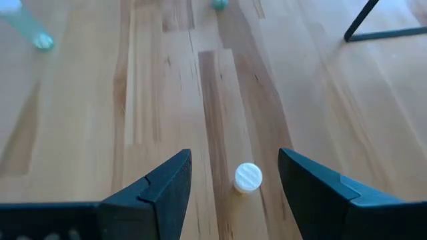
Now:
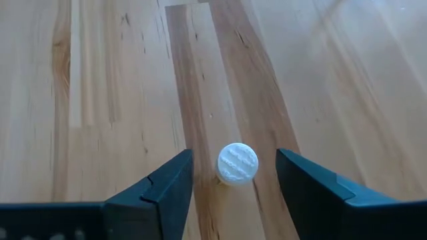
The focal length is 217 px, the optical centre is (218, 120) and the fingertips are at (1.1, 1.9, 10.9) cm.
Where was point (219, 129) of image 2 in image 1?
[236, 151]
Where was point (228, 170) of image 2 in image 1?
[242, 181]
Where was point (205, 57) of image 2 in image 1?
[228, 94]
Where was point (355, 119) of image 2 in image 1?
[348, 147]
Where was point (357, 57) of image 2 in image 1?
[352, 95]
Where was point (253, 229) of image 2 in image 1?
[259, 230]
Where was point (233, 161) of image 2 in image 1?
[245, 175]
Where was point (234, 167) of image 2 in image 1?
[246, 179]
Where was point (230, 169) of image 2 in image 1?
[243, 181]
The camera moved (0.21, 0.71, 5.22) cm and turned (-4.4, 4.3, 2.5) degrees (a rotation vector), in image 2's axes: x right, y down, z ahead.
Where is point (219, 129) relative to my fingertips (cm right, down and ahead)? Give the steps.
Same point in image 1: (236, 151)
Lens distortion: small
Without the rotation = (236, 151) rotated by (4.4, -4.3, -2.5) degrees = (221, 134)
Parallax in y = 134 - 129 = 5 px, too small to triangulate
Depth by eye ~ 17.4 cm
Right of the camera = (x - centre x) * depth / focal length = (219 - 218) * 17.4 / 217 = 0.1 cm
Down from the camera = (y - centre y) * depth / focal length = (129 - 120) * 17.4 / 217 = 0.7 cm
Offset = (right, down, depth) - fingertips = (0.1, 0.7, 17.4) - (1.1, 1.9, 10.9) = (-1.0, -1.2, 6.5) cm
Between the fingers? no
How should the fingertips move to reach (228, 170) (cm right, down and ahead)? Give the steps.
Same point in image 1: (242, 181)
Lens distortion: small
Without the rotation = (242, 181) rotated by (4.4, -4.3, -2.5) degrees = (228, 162)
Parallax in y = 162 - 170 = -8 px, too small to triangulate
Depth by eye ~ 9.4 cm
Right of the camera = (x - centre x) * depth / focal length = (228 - 218) * 9.4 / 217 = 0.4 cm
Down from the camera = (y - centre y) * depth / focal length = (170 - 120) * 9.4 / 217 = 2.2 cm
Offset = (right, down, depth) - fingertips = (0.4, 2.2, 9.4) - (1.1, 1.9, 10.9) = (-0.7, 0.3, -1.5) cm
Between the fingers? yes
